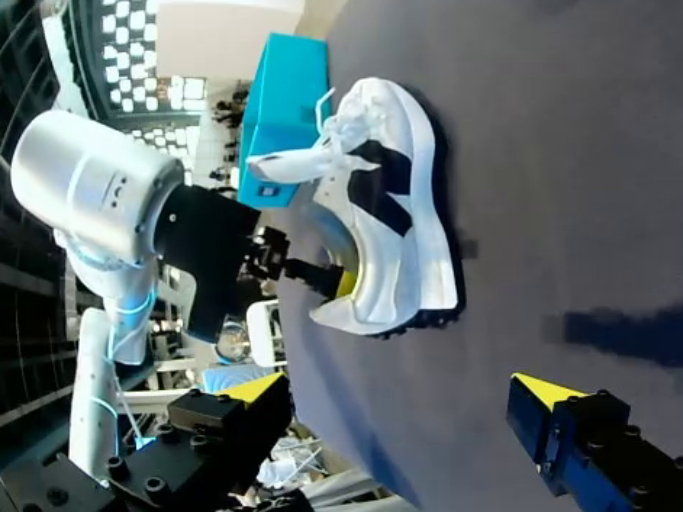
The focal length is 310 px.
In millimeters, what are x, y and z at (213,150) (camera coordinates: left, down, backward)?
(3048, -2423, -6380)

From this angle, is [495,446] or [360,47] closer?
[495,446]

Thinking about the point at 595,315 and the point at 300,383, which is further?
the point at 300,383

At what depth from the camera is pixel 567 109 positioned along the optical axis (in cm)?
15.1

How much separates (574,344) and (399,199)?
183 millimetres

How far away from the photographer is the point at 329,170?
10.29 inches

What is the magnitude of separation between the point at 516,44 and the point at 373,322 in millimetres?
270

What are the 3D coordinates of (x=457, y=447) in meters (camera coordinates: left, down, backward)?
(-0.114, 0.203, -0.258)

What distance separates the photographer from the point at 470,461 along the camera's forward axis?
0.239 meters

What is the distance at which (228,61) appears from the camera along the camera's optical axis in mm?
4602

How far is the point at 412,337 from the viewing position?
0.331 m

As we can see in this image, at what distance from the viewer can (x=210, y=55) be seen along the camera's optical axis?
14.330ft

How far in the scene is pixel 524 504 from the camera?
17.1cm

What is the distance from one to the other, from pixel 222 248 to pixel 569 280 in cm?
24.6

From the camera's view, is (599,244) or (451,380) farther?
(451,380)

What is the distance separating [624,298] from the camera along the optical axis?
0.404 ft

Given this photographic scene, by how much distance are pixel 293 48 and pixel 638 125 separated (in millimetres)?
671

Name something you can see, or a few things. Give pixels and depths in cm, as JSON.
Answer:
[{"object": "unheld shoe", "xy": [386, 224], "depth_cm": 24.5}]
